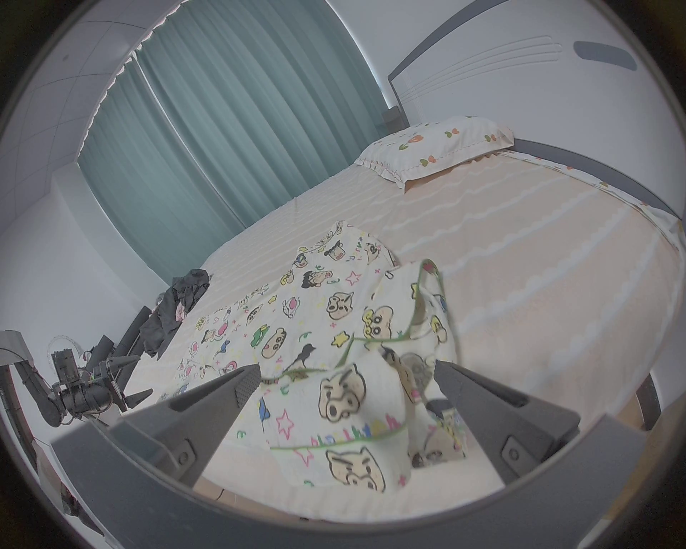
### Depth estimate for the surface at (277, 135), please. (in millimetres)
1229 mm from the camera.

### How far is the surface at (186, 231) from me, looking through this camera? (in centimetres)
The surface at (186, 231) sits about 160.9 cm away.

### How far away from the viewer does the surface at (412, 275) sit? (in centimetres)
19.7 cm from the camera.

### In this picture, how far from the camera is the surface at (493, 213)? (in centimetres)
Somewhere near 24.3 cm.

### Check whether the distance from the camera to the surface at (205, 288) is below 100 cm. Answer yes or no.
yes

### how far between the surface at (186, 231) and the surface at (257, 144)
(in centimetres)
Somewhere around 121.5 cm.

